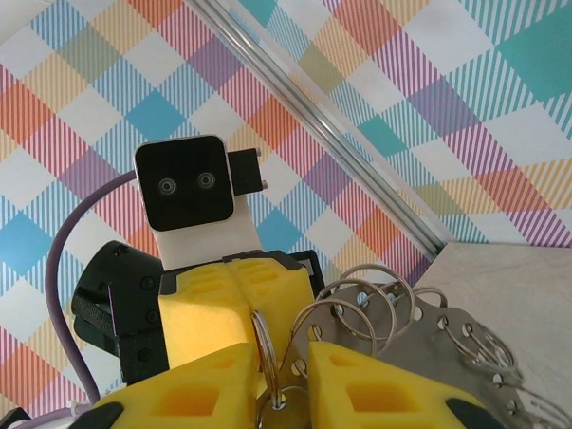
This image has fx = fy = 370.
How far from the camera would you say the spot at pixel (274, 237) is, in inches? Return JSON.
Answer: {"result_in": 32}
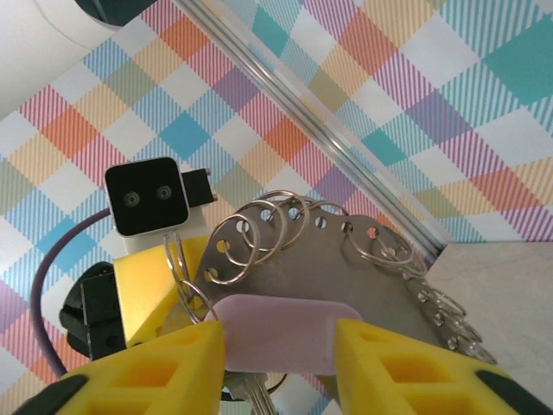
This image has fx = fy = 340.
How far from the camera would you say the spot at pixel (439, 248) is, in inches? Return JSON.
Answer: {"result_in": 34}
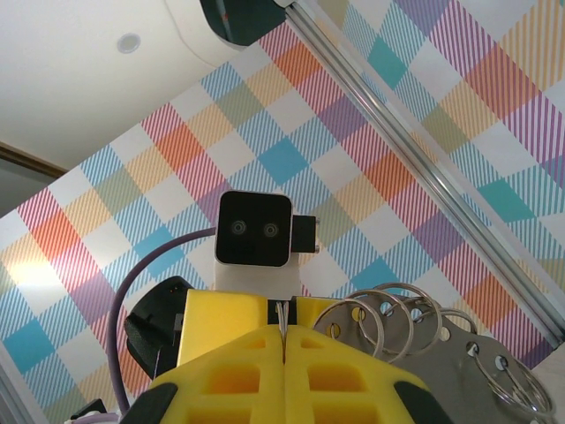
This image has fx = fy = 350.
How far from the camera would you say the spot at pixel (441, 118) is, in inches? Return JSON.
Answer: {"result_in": 26}
